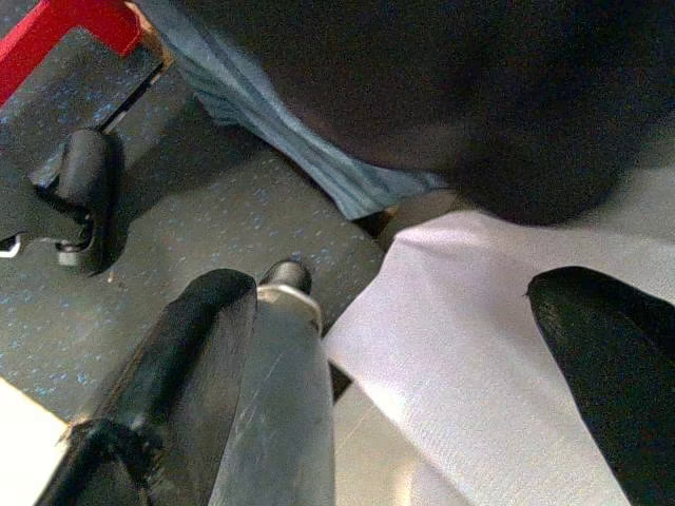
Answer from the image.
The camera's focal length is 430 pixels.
**How far would I have to move to get from point (x=22, y=123) to point (x=80, y=269) in a straight line? Give it in cm.**
20.9 centimetres

**distance point (x=319, y=210) and point (x=332, y=259)
Give it in cm.**
7.3 centimetres

**Distance of point (x=332, y=259) from the lens? Give it in cm.**
60.9 centimetres

**Depth-wise, which is further back, point (x=362, y=179) or point (x=346, y=241)?**
Point (x=346, y=241)

**How far is it from point (x=362, y=179) over to point (x=346, y=241)? Give it in cm.**
28.5 centimetres

**What's the range from the camera to point (x=319, y=210)? Give it in cm.**
60.2 centimetres

